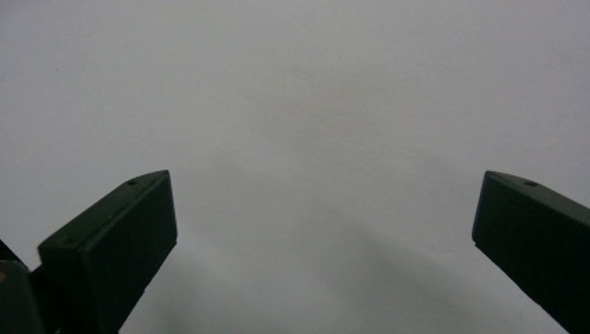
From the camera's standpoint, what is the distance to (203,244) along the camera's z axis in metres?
0.143

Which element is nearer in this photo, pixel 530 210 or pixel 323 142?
pixel 530 210

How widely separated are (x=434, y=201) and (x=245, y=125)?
104mm

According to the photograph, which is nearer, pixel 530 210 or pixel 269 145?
pixel 530 210

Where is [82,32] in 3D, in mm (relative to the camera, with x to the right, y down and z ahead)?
(-150, -95, 213)

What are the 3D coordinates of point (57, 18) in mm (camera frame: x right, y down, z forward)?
(-175, -109, 222)

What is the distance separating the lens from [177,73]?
0.621ft

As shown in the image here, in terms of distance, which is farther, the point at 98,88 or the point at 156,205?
the point at 98,88

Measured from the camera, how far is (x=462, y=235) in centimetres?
13.4

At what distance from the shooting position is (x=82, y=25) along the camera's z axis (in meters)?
0.216

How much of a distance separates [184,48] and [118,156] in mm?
83

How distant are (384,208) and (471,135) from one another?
61 millimetres

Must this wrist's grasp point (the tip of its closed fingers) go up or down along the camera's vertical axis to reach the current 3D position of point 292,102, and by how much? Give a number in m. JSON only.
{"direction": "up", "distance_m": 0.043}

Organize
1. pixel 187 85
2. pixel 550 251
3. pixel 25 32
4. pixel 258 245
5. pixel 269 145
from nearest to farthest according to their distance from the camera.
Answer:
pixel 550 251, pixel 258 245, pixel 269 145, pixel 187 85, pixel 25 32

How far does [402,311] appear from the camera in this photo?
0.407 ft

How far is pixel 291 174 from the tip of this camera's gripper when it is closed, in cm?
4.3

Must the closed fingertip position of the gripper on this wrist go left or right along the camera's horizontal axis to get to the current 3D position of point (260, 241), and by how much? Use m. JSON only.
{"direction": "left", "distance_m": 0.024}

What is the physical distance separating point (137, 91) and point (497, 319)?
219 mm

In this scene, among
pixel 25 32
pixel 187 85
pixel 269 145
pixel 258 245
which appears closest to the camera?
pixel 258 245

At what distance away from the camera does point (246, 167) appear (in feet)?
0.517

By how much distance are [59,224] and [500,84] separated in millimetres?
246

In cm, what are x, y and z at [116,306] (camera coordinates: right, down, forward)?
(-3.8, 3.0, 6.3)

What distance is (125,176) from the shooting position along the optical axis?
0.162m

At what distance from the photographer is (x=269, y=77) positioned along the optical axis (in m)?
0.181

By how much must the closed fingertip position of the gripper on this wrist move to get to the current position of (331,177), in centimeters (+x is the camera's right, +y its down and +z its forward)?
(1.0, -0.1, 3.9)

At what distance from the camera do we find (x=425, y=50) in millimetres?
180

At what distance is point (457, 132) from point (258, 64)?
120mm
